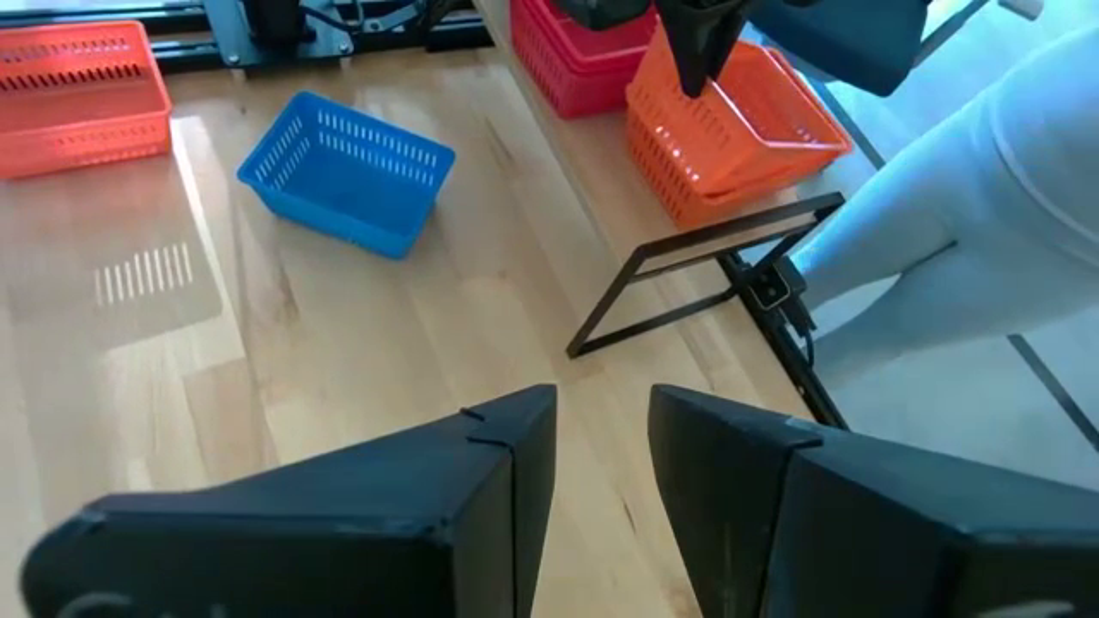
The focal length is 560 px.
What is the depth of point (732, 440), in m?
0.07
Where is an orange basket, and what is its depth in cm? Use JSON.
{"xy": [86, 105], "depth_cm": 50.8}
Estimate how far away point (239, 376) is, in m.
0.45
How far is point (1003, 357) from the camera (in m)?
1.62
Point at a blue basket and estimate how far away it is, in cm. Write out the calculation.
Location: (346, 174)
Edges: (320, 231), (366, 115)
Size in pixels = sqrt((366 - 320)^2 + (231 - 115)^2) = 125 px
Actual size ≈ 12.1 cm
Distance = focal length * actual size / size in pixels = 560 * 12.1 / 125 = 54.2 cm
